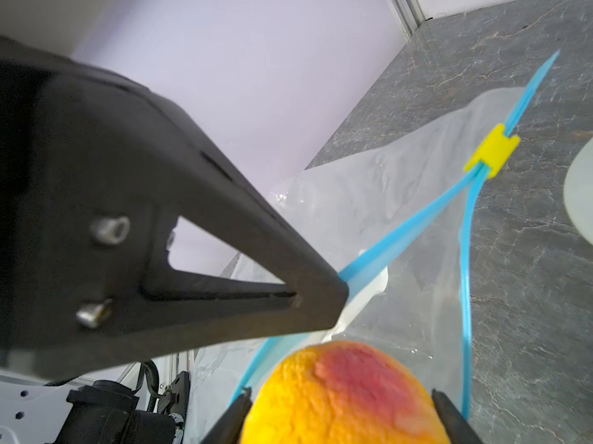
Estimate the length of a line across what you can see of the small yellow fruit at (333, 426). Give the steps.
Real span ~ 4.8 cm
Opposite edges: (244, 426), (442, 426)
Apparent span = 442 - 244 = 198 px
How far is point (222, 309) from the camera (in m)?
0.087
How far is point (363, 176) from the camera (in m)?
0.432
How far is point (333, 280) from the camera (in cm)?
8.8
